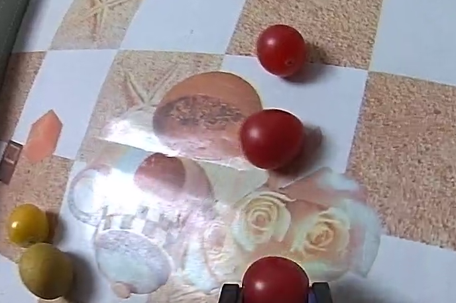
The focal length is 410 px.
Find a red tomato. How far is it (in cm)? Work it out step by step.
Location: (275, 290)
Edges: (242, 289), (309, 289)
Apparent size = 309 − 242 = 67 px
Actual size ≈ 2.0 cm
Depth = focal length × actual size ÷ apparent size = 410 × 2.0 ÷ 67 = 12.2 cm
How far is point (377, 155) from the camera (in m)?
0.151
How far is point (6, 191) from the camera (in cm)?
20.6
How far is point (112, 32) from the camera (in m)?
0.207
